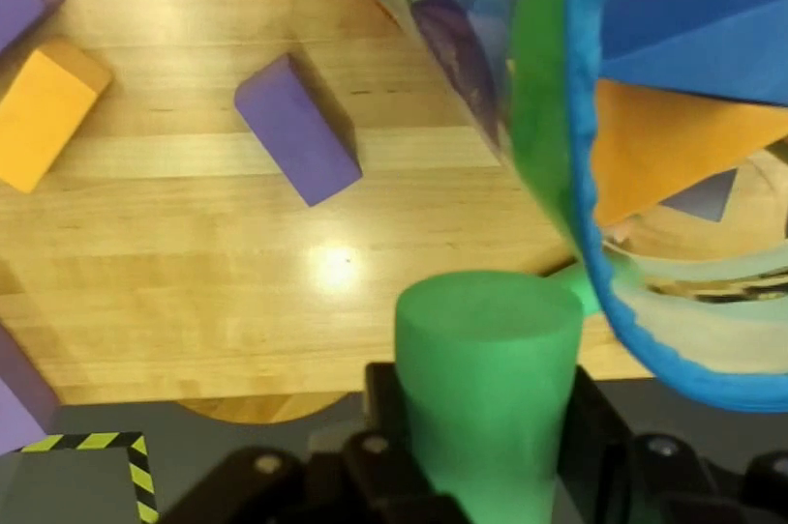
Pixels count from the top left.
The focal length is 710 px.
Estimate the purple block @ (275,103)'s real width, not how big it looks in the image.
Edge to edge, the purple block @ (275,103) spans 3.6cm.
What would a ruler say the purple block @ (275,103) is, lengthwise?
Lengthwise, the purple block @ (275,103) comes in at around 7.7cm.
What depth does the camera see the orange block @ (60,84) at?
Relative to the camera, the orange block @ (60,84) sits at a depth of 37.3cm.
